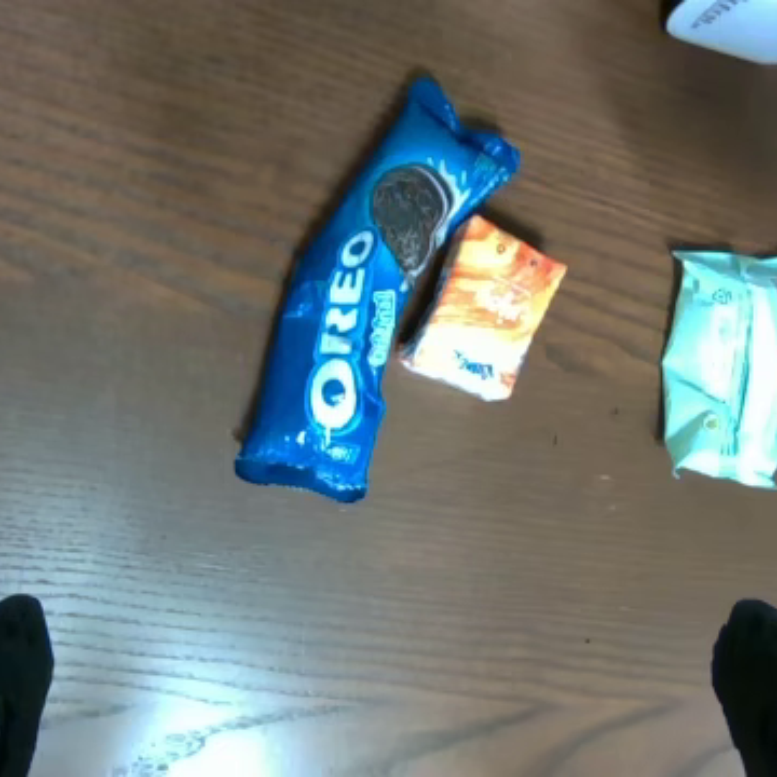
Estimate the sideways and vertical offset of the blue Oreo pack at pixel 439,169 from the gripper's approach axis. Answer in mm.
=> In the gripper's own frame, pointing the fingers straight at the blue Oreo pack at pixel 439,169 calls for a shift of 26 mm to the right and 25 mm up.
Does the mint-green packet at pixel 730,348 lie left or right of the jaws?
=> Hmm, right.
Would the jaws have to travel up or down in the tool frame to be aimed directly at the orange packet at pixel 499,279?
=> For pointing at the orange packet at pixel 499,279, the required vertical shift in gripper coordinates is down.
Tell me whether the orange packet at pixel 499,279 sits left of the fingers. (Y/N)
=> N
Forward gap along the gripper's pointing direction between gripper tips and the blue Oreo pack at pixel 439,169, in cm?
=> Estimated 24.3 cm.
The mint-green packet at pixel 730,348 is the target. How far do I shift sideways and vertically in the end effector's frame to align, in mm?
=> Shift 181 mm to the right and 67 mm down.
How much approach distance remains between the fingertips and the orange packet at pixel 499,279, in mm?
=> That'd be 233 mm.
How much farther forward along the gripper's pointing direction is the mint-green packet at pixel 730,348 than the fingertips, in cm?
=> Close to 26.2 cm.
